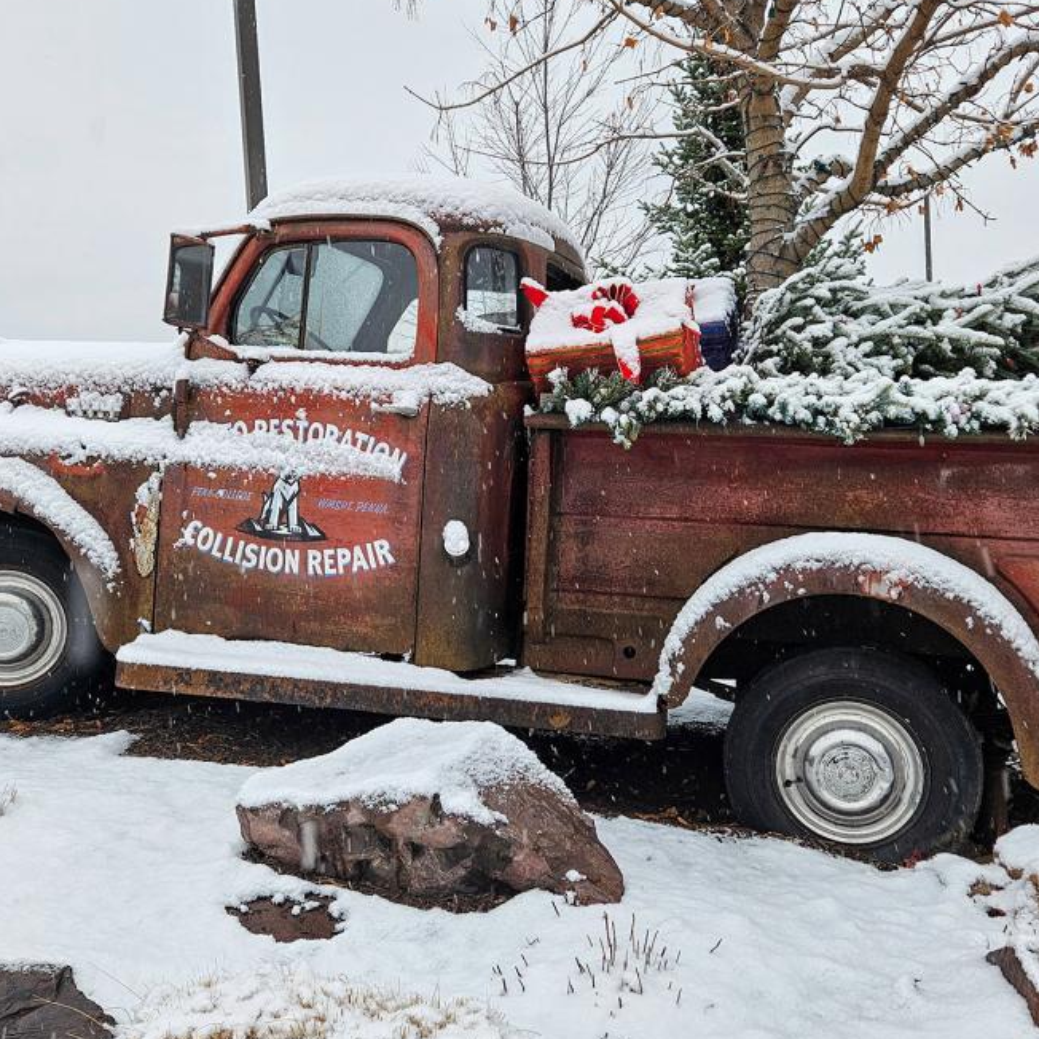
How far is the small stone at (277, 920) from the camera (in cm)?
303.5
